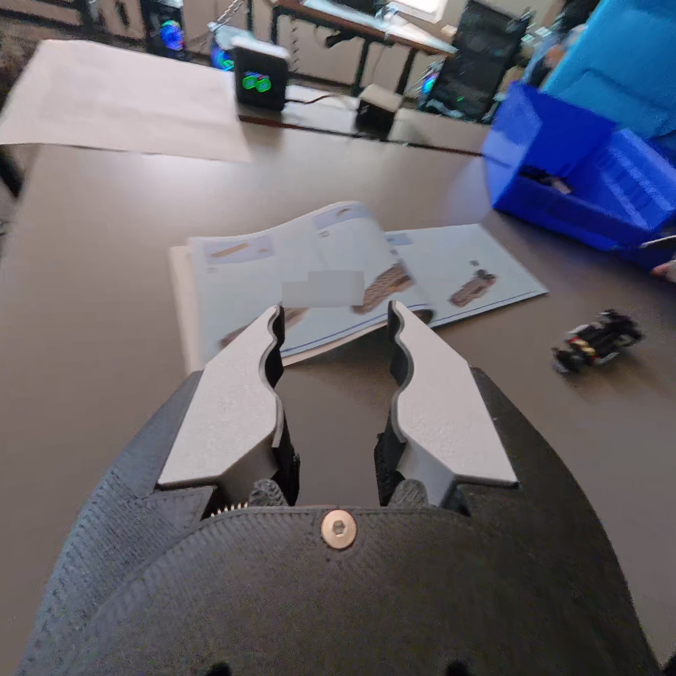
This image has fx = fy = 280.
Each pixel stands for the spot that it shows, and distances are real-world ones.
[request] What's the spatial distance between the spot at (303, 158) and the spot at (464, 350)?
[reply] 12.2 in.
[request] Check which of the spot at (227, 16) and the spot at (664, 280) is farther from the camera.
[reply] The spot at (227, 16).
[request] How far into the scene is the spot at (464, 350), counting from the camera?
[reply] 9.5 in.
[request] Is distance camera to the spot at (571, 281) smaller than 9 in? Return a boolean.
[reply] False
[request] Need the closer of the spot at (129, 37) and the spot at (303, 158) to the camera.
[reply] The spot at (303, 158).
